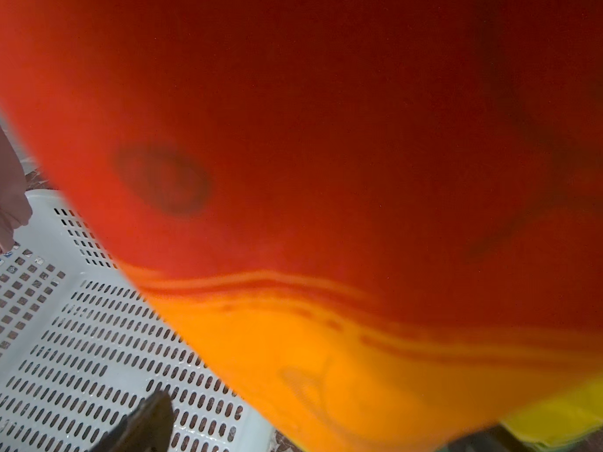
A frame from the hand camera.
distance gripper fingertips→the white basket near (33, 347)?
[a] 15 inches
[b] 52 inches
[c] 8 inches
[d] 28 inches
a
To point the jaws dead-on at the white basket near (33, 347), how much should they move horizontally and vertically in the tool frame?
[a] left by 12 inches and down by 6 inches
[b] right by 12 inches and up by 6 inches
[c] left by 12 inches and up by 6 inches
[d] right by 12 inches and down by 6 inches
a
